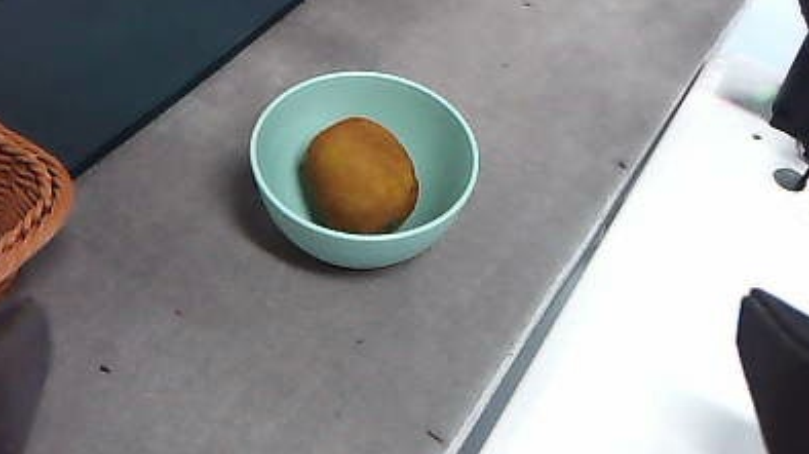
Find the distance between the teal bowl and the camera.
approx. 512 mm
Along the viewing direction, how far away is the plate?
approx. 612 mm
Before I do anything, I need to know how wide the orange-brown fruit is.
approx. 62 mm
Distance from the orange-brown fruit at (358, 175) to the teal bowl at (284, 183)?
approx. 48 mm
